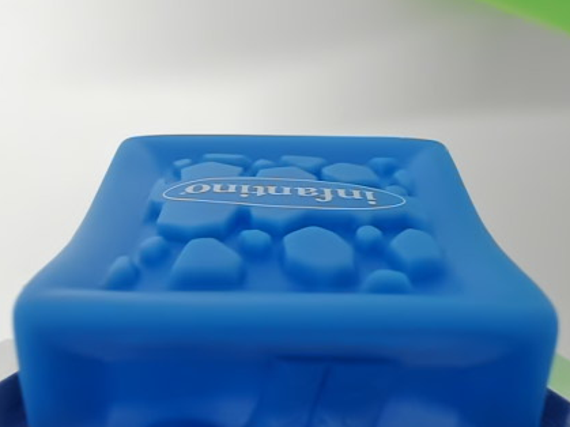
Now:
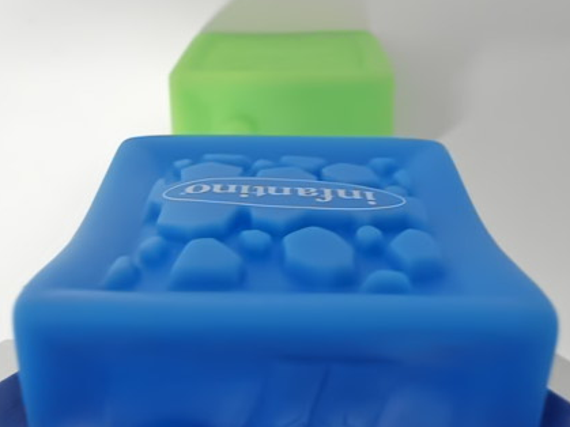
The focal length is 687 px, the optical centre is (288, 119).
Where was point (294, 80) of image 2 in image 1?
out of view
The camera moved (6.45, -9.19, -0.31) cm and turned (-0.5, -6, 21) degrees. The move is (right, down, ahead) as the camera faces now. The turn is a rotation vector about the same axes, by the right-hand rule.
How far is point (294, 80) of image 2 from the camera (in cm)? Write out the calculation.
In image 1: out of view, so can't triangulate
Estimated depth: about 16.3 cm
